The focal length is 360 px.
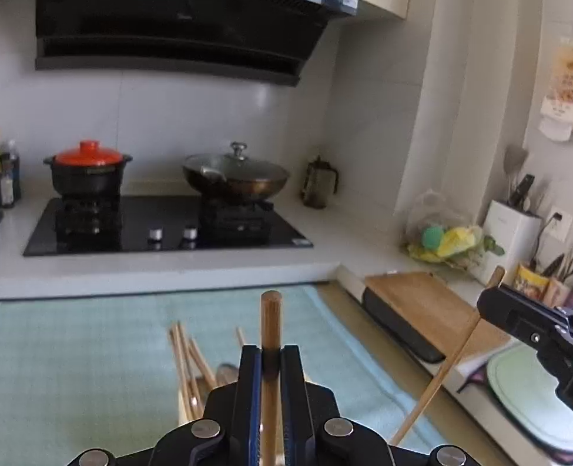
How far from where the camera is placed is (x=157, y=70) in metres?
1.004

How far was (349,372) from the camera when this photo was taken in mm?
631

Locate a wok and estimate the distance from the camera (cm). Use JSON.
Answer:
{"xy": [235, 178], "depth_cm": 91.5}

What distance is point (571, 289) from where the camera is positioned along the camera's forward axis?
0.765 meters

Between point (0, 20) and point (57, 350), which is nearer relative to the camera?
point (57, 350)

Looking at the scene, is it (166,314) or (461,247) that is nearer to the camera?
(166,314)

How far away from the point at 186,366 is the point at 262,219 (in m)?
0.698

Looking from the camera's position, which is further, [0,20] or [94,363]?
[0,20]

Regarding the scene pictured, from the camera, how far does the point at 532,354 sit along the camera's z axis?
632 millimetres

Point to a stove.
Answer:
(165, 227)

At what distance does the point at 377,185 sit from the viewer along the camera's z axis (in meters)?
1.133

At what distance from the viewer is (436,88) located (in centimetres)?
96.1

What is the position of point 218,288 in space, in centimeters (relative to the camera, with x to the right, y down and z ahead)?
(-15.3, 12.2, 79.9)

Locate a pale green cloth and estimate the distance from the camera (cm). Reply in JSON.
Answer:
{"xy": [64, 373], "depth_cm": 47.6}

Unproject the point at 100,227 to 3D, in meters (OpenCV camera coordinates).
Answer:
(-0.476, -0.020, 0.850)

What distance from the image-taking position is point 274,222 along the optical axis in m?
1.124

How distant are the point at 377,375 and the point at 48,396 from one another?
1.882 feet

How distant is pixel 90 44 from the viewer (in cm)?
86.0

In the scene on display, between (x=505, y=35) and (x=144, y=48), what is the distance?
1.084m

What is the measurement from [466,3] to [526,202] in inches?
25.76

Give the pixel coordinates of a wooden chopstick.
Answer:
(268,415)

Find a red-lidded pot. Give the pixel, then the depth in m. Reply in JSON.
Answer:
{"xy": [86, 167], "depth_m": 0.785}
